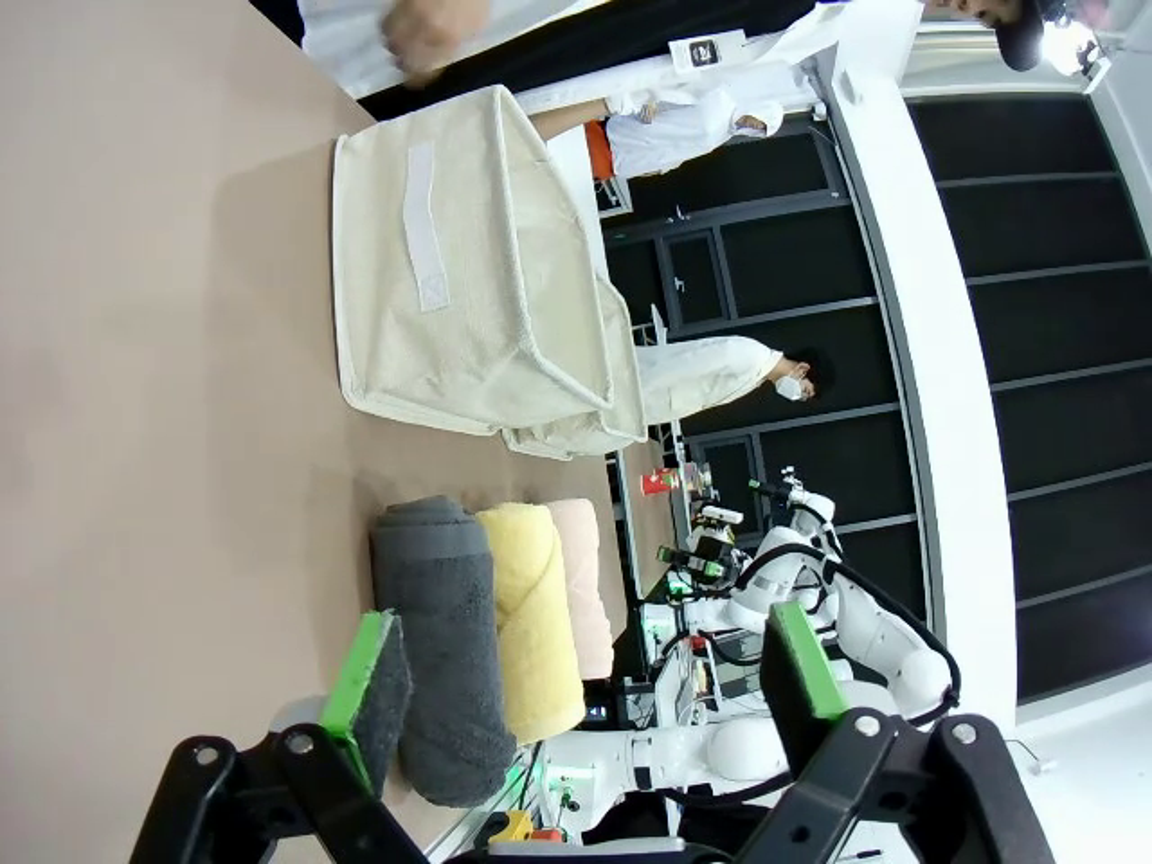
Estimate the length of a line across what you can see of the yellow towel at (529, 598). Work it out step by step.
True size ≈ 21.3 cm
Endpoints: (516, 504), (548, 734)
Apparent size = √((548 − 516)² + (734 − 504)²) = 232 px
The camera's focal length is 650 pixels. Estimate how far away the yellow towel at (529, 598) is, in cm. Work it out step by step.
Depth = focal length × true size ÷ apparent size = 650 × 21.3 ÷ 232 = 59.7 cm
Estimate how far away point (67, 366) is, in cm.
21.0
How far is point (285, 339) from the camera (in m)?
0.368
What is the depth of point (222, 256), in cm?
31.6
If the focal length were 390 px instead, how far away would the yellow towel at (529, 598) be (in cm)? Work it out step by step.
Depth = focal length × true size ÷ apparent size = 390 × 21.3 ÷ 232 = 35.8 cm
